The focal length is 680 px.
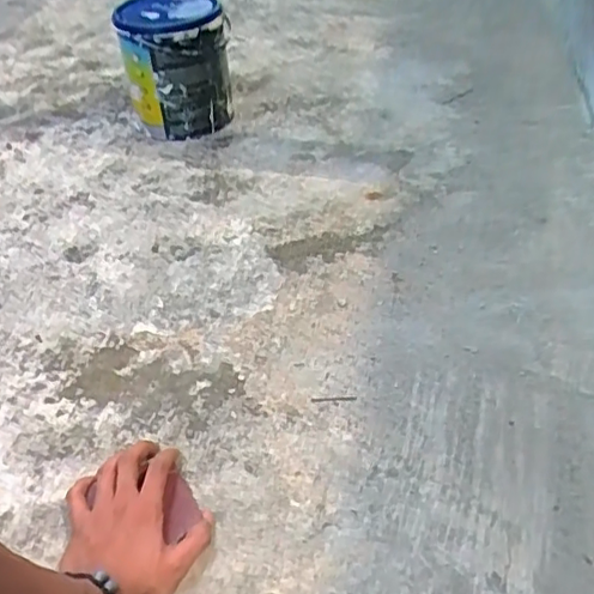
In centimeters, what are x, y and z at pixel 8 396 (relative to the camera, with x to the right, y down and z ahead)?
(-31.7, 11.0, 74.8)

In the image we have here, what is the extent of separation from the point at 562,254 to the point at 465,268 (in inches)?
5.35

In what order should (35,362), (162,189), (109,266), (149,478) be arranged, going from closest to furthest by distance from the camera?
(149,478) < (35,362) < (109,266) < (162,189)

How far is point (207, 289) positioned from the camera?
857mm

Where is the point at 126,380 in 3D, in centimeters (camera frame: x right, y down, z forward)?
(-19.1, 9.3, 76.0)

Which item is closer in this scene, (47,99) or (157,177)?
(157,177)

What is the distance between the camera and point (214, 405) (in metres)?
0.73

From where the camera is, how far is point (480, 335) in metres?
0.80

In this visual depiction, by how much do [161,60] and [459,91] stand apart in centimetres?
50.8

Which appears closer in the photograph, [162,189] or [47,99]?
[162,189]

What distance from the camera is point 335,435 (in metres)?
0.70

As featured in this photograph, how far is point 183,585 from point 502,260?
56.2cm

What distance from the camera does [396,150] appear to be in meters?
1.11

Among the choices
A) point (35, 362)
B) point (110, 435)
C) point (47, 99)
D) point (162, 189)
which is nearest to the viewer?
point (110, 435)

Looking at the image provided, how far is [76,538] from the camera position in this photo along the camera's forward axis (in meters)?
0.60

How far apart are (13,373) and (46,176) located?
0.42m

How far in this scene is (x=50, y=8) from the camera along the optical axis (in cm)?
155.9

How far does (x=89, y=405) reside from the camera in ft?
2.42

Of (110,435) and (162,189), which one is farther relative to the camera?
(162,189)

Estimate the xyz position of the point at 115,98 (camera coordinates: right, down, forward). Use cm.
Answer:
(-32.8, -35.8, 122.0)

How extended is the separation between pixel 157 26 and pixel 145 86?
0.09 m

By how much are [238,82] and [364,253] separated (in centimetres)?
52.1

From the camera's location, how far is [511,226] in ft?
3.11
